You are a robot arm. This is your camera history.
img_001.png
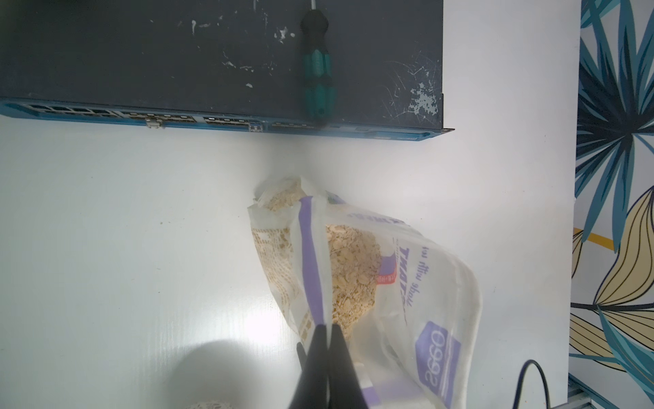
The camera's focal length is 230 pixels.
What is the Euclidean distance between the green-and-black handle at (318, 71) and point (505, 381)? approx. 529 mm
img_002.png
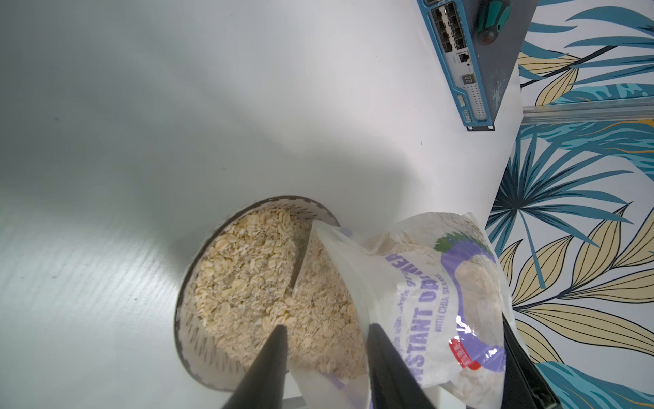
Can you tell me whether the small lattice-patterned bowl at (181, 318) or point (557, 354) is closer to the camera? the small lattice-patterned bowl at (181, 318)
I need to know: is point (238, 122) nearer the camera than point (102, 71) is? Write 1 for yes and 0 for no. 0
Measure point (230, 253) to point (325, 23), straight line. approx. 184 mm
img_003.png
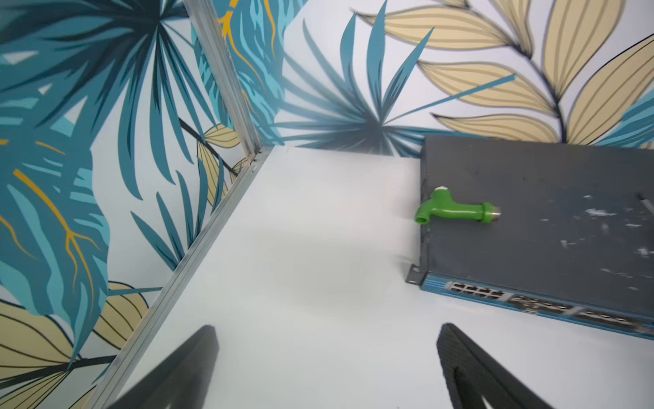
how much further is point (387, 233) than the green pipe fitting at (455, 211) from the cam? approx. 59 mm
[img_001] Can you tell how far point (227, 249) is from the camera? approx. 265 mm
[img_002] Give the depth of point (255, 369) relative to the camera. approx. 70 mm
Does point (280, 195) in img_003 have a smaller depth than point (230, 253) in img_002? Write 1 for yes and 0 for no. 0
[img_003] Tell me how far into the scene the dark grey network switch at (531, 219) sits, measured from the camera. approx. 317 mm
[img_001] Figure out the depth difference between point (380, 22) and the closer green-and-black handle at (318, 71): approx. 43 mm
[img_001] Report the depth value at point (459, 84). approx. 342 mm
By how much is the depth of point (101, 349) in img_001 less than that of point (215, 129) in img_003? 242 mm
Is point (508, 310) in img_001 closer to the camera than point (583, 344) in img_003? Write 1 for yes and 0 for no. 0
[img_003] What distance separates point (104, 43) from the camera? approx. 279 mm
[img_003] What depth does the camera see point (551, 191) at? approx. 344 mm
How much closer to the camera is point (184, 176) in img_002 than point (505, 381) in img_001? 238 mm
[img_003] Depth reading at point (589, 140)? approx. 407 mm
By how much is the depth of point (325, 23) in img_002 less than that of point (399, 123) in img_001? 80 mm
